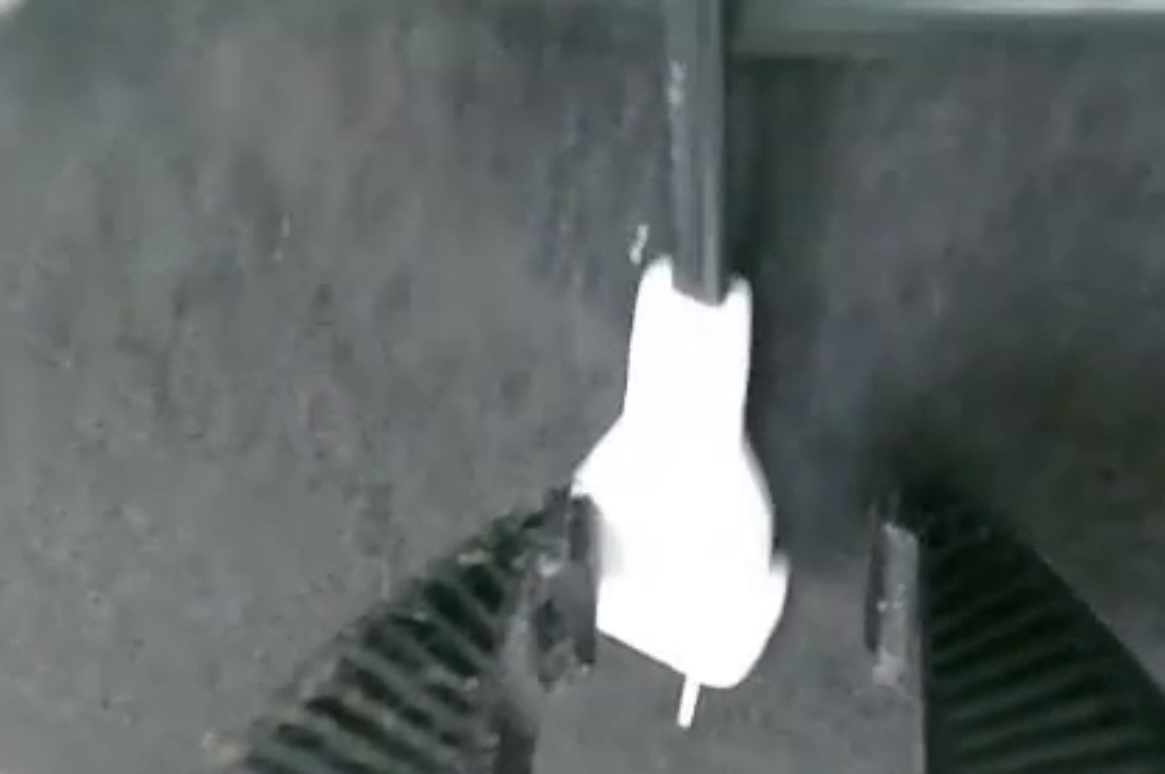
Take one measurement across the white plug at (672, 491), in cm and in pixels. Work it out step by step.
Physical size ≈ 1.7 cm
Edges: (588, 503), (764, 478)
Apparent size = √((764 - 588)² + (503 - 478)²) = 178 px
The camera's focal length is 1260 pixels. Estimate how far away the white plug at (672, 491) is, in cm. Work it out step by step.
Depth = focal length × physical size / apparent size = 1260 × 1.7 / 178 = 12.0 cm
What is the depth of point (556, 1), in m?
0.094
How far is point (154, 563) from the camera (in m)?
0.156
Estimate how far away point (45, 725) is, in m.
0.188
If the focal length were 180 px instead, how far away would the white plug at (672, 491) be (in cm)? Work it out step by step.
Depth = focal length × physical size / apparent size = 180 × 1.7 / 178 = 1.7 cm
